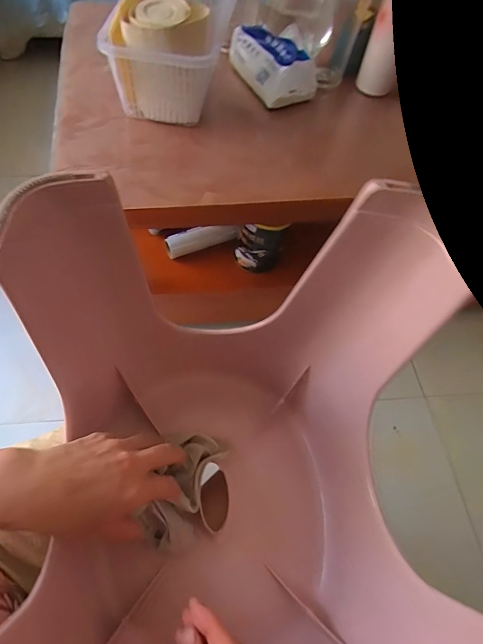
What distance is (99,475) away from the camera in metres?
0.245

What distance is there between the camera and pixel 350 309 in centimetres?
34.9

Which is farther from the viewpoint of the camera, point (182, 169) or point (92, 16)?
point (92, 16)

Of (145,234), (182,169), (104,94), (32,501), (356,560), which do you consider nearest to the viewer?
(32,501)

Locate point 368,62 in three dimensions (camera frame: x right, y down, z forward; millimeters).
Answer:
(211, -446, 696)

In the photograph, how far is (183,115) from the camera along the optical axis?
1.950 ft

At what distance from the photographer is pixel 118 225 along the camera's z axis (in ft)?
0.846

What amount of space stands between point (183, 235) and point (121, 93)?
285 mm

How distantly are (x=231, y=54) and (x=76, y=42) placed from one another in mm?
291

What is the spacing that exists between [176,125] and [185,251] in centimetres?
25.1

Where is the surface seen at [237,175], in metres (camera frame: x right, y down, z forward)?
(-0.012, -0.222, 0.576)

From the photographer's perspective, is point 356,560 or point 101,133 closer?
point 356,560

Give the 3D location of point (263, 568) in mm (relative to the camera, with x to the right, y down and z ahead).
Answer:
(19, 247, 357)

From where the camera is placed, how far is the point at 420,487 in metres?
0.942

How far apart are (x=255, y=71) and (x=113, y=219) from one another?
21.41 inches

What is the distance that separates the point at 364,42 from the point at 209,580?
33.20 inches

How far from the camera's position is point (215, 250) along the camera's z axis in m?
0.810

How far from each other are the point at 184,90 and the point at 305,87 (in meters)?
0.223

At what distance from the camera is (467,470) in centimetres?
91.0

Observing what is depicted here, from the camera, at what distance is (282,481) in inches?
15.86

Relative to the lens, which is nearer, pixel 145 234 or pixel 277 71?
pixel 277 71

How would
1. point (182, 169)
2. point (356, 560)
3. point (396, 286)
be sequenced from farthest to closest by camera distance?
point (182, 169)
point (356, 560)
point (396, 286)

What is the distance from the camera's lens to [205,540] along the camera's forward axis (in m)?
0.363
